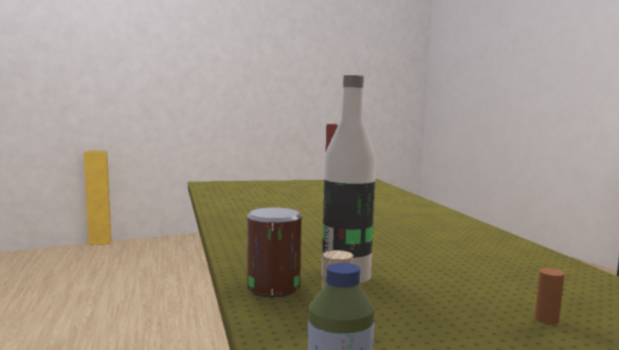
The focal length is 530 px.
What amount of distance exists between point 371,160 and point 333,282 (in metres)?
0.334

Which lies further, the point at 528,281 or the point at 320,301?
the point at 528,281

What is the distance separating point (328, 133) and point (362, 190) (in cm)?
204.6

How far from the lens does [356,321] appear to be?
44.5cm

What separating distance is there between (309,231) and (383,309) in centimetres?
42.1

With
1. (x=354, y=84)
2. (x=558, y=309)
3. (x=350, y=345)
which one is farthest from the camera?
(x=354, y=84)

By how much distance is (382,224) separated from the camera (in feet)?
3.781

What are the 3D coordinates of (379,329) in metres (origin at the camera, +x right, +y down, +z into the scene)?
(0.083, 0.183, 0.619)

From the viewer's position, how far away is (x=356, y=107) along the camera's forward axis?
761 mm

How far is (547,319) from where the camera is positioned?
2.071 ft

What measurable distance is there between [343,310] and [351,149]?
13.43 inches

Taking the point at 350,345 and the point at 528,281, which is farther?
the point at 528,281

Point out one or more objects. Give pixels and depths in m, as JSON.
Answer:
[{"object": "cylinder", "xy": [549, 296], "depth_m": 0.627}, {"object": "bottle", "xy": [350, 183], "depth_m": 0.753}, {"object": "can", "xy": [274, 252], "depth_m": 0.706}]

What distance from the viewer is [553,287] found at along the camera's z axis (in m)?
0.624

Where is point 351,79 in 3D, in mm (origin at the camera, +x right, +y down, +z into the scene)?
(61, -134, 755)

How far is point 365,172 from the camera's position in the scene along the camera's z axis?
756 mm

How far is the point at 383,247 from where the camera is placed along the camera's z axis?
96.8cm

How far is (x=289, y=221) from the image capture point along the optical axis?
2.321 feet
